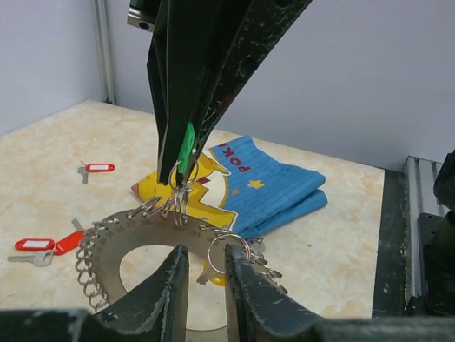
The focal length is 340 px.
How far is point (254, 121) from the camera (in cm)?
77.4
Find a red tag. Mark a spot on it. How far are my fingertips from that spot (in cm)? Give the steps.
Where the fingertips would meet: pixel (207, 253), depth ≈ 14.9 cm
Red tag: pixel (28, 244), depth ≈ 42.3 cm
Forward = object depth - fingertip depth = 42.3 - 14.9 = 27.4 cm
Right of the fingertips ≈ -22.3 cm
Down from the fingertips ≈ 2.4 cm
Total distance = √(forward² + right² + down²) = √(27.4² + (-22.3)² + 2.4²) = 35.4 cm
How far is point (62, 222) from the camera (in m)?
0.468
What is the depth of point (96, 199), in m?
0.514
